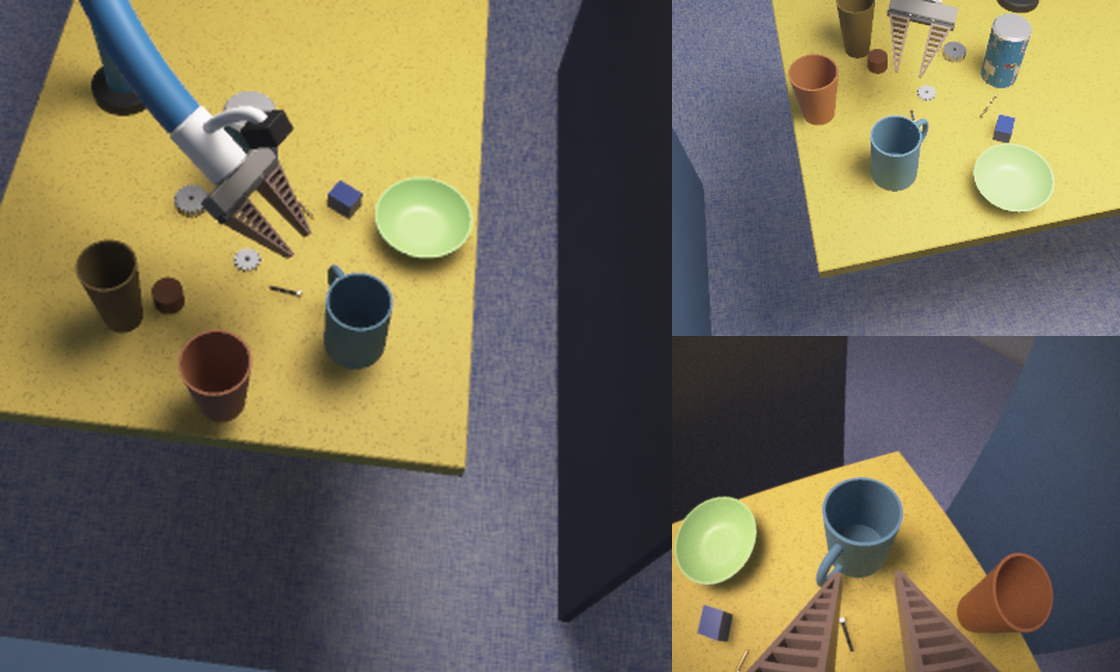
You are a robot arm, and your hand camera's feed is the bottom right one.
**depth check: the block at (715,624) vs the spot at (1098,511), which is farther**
The spot at (1098,511)

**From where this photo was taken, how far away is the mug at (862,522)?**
~11.9 inches

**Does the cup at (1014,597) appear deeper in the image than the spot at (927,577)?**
No

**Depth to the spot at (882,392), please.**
~71.4 inches

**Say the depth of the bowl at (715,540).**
~9.7 inches

